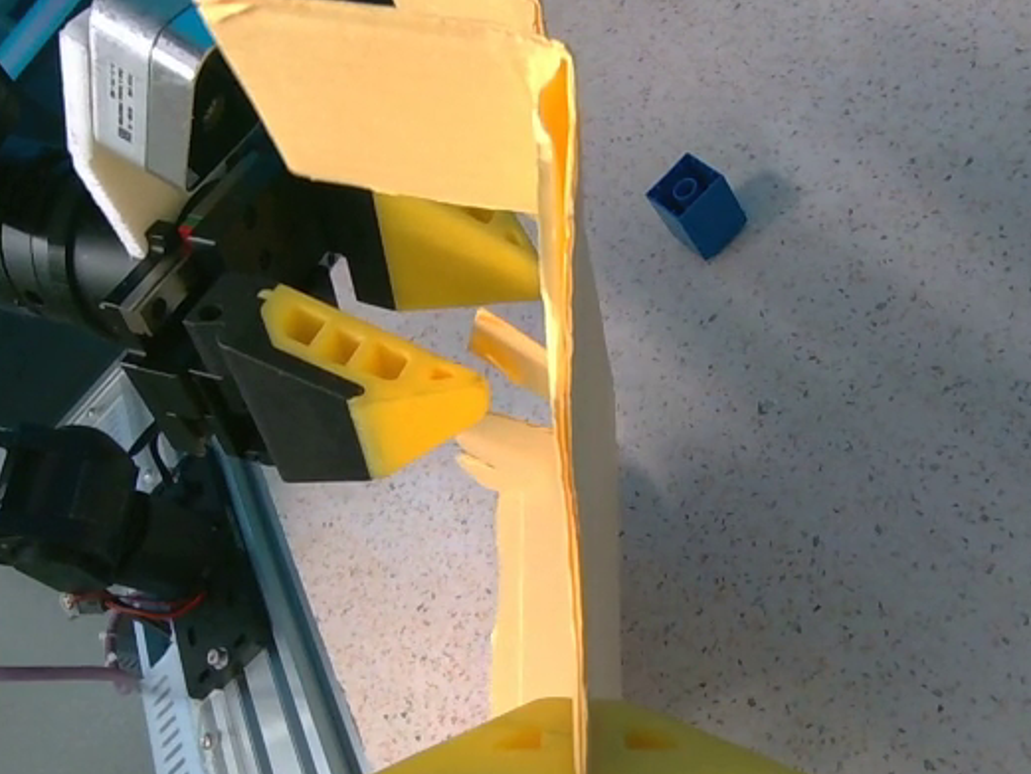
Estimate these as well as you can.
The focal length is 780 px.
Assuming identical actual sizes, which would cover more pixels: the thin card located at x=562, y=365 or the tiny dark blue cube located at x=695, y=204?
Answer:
the thin card
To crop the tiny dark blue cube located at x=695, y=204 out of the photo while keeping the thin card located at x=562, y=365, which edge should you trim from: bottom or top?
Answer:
top
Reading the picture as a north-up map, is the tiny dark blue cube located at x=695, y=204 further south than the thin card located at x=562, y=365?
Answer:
no
